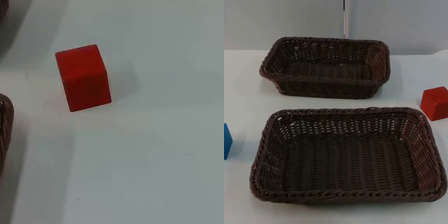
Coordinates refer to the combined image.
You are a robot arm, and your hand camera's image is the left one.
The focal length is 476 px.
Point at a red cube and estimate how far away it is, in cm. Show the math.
Pixel: (83, 77)
Edge pixels: (77, 48), (91, 107)
Span in the image = √((91 - 77)² + (107 - 48)²) = 61 px
Real span ≈ 6.8 cm
Depth = focal length × real span / span in the image = 476 × 6.8 / 61 = 53.1 cm
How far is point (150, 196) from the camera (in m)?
0.466
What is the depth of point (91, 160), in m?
0.497
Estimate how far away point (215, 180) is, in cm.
47.5
